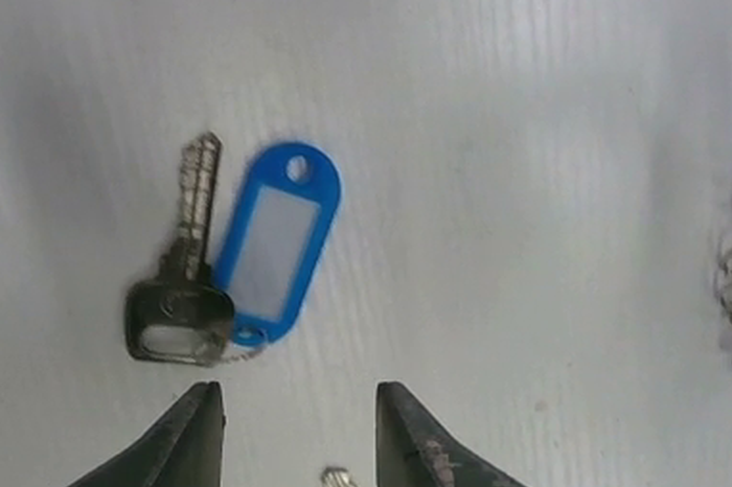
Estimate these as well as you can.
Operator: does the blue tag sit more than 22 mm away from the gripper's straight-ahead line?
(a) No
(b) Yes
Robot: (a)
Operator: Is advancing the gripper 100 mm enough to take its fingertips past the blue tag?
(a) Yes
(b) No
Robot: (a)
